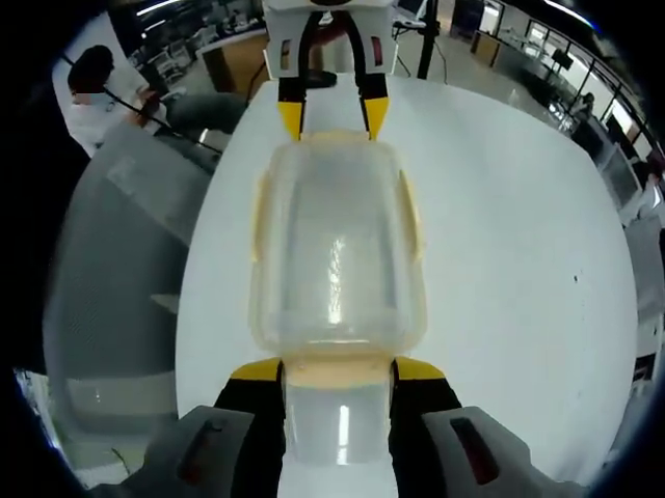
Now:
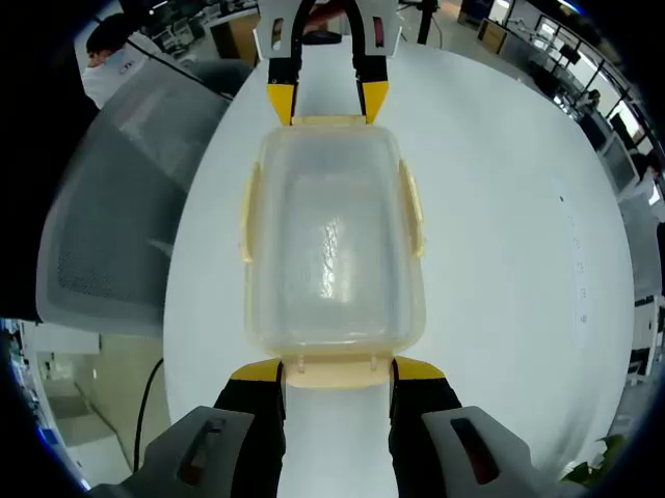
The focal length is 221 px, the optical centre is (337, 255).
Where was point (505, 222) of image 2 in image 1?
[513, 339]
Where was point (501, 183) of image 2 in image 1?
[516, 289]
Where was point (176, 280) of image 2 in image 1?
[186, 404]
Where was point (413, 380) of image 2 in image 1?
on the gripper
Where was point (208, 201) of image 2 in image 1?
[201, 333]
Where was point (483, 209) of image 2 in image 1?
[493, 332]
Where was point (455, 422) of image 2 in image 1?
on the gripper
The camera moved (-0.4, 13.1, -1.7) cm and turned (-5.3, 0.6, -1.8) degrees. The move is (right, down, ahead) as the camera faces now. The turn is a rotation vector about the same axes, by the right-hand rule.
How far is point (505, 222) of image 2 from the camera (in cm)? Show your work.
In image 1: (513, 339)
Lens distortion: too large to triangulate
Depth by eye: about 21.3 cm
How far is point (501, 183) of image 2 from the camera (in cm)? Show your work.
In image 1: (516, 289)
Lens distortion: too large to triangulate
Depth by eye: about 22.8 cm
